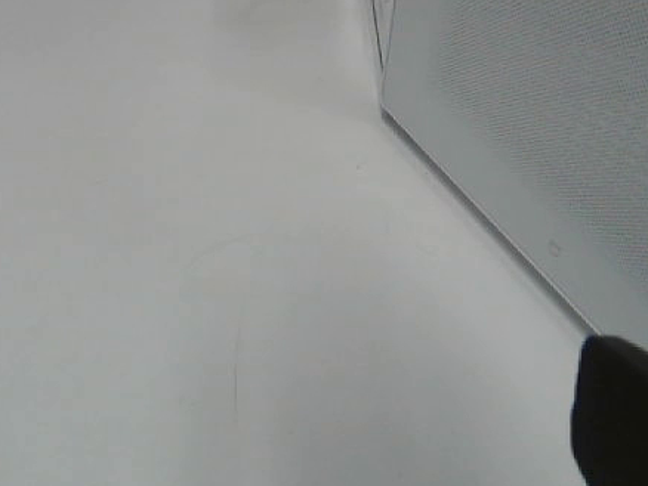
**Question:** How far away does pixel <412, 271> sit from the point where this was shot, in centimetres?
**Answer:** Depth: 46.3 centimetres.

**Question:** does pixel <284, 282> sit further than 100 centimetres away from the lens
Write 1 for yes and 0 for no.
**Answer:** 0

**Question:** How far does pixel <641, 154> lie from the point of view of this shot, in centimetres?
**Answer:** About 34.6 centimetres.

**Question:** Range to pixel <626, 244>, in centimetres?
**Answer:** Its depth is about 37.7 centimetres.

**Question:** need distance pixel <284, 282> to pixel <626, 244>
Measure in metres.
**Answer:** Somewhere around 0.191 metres.

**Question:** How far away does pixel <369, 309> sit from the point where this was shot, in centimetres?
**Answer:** Maybe 44.3 centimetres.

